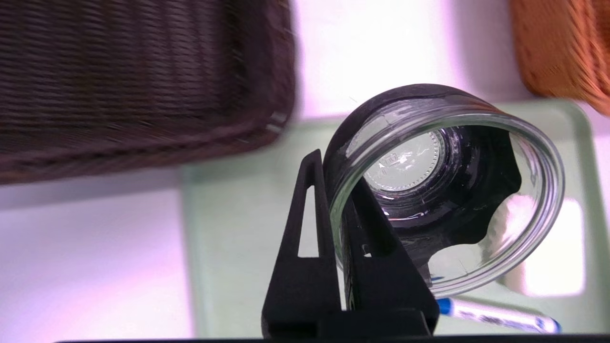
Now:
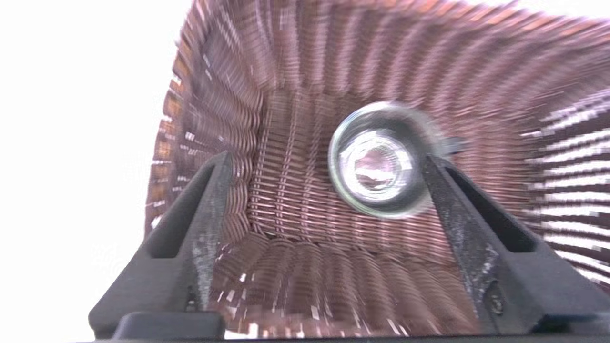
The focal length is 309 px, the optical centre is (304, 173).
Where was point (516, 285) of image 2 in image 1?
on the gripper
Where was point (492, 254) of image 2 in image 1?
on the gripper
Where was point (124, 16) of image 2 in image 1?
out of view
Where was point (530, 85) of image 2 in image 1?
out of view
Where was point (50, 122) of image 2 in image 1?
out of view
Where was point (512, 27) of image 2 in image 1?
out of view
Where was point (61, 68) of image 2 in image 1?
out of view
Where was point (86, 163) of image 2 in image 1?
out of view
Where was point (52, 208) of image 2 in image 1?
out of view
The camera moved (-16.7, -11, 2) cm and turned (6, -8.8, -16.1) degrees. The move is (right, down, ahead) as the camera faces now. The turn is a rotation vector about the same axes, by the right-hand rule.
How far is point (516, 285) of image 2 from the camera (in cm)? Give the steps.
In image 1: it moves with the camera, so can't triangulate
Estimated depth ≈ 7.0 cm
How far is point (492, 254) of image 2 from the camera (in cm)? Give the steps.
In image 1: it moves with the camera, so can't triangulate
Estimated depth ≈ 8.0 cm
